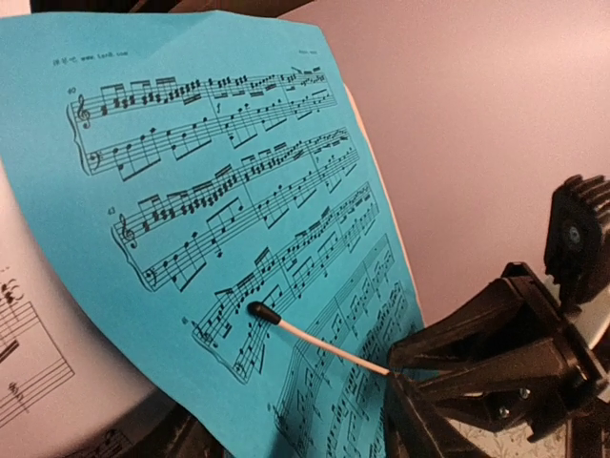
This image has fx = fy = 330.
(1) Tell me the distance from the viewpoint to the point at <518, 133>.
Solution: The camera is separated from the point at <518, 133> by 51.2 centimetres.
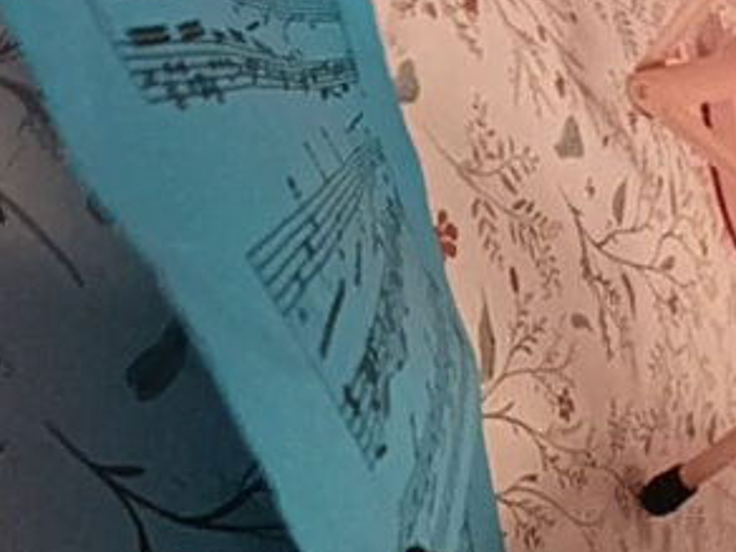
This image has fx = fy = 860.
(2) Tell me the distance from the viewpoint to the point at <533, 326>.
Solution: The camera is separated from the point at <533, 326> by 31.7 centimetres.
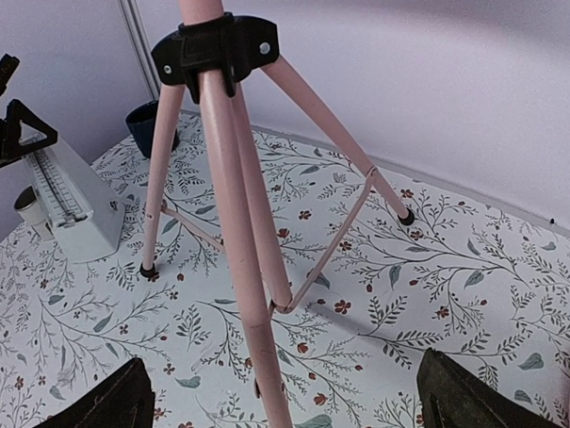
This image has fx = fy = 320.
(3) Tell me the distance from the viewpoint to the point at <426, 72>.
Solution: The camera is separated from the point at <426, 72> by 36.5 centimetres.
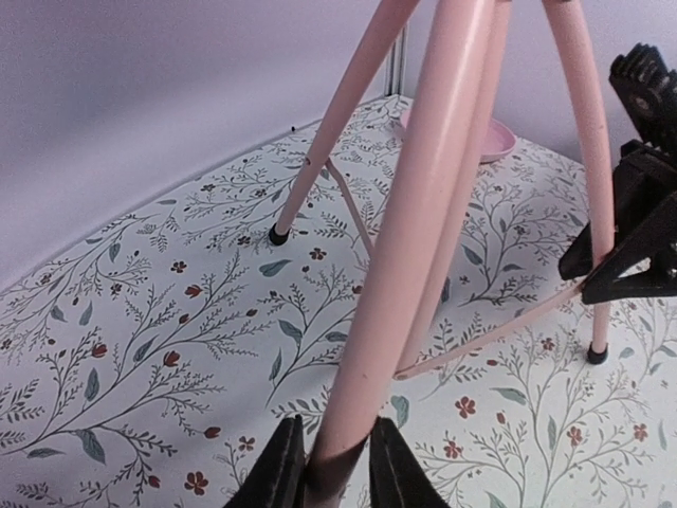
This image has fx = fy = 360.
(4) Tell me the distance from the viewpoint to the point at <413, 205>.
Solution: The camera is separated from the point at <413, 205> by 6.8 centimetres.
